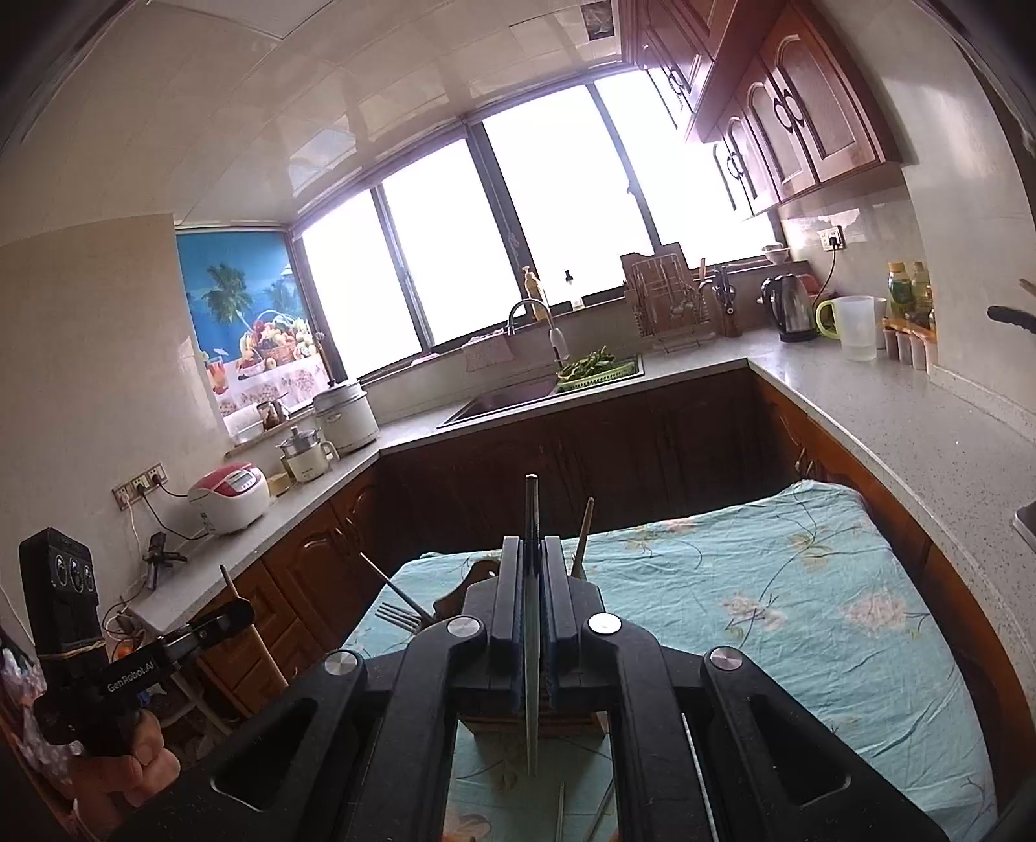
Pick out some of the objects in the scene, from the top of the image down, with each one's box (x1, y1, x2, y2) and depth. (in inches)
condiment bottle: [523, 266, 549, 321]; 67.3 in
black electric kettle: [761, 274, 818, 342]; 41.6 in
green vegetable: [559, 347, 615, 381]; 56.0 in
red and white rice cooker: [188, 462, 270, 534]; 41.1 in
metal fork: [376, 603, 427, 635]; 21.7 in

